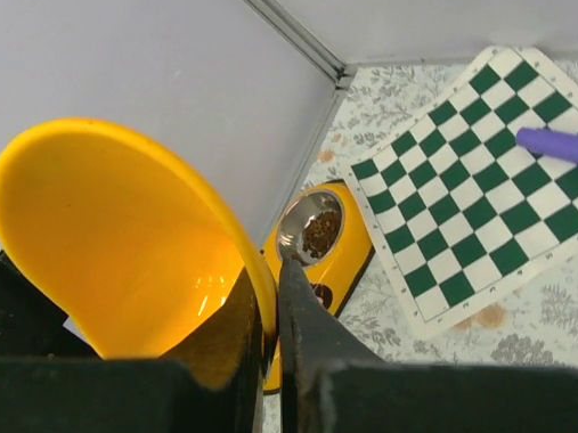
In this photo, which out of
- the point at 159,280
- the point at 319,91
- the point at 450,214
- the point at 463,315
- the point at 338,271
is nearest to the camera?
the point at 159,280

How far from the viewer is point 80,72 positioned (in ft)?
2.356

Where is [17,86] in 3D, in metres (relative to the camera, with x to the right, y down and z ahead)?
(-0.378, -0.182, 0.670)

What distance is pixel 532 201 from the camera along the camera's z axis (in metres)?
0.609

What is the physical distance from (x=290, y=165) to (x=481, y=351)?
1.789 ft

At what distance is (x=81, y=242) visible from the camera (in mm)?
151

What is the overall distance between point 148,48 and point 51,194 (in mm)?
705

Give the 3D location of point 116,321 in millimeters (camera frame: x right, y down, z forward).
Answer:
(-57, 35, 161)

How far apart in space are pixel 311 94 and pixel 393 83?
0.646ft

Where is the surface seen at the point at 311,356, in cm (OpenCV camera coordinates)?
(0.4, 2.3, 8.0)

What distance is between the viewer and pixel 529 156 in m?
0.635

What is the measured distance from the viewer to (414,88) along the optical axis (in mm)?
825

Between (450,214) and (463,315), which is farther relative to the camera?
(450,214)

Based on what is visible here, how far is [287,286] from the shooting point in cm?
12.1

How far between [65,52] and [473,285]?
645 millimetres

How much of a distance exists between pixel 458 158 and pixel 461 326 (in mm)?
239

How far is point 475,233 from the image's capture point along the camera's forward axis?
642 mm

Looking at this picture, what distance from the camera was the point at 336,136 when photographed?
0.906 metres

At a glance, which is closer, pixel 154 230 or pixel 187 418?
pixel 187 418

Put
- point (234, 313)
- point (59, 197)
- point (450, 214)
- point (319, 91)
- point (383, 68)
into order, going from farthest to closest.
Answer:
point (319, 91) > point (383, 68) > point (450, 214) > point (59, 197) > point (234, 313)

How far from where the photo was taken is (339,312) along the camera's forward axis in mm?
738

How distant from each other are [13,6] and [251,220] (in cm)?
52.8

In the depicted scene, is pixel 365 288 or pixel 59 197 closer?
pixel 59 197
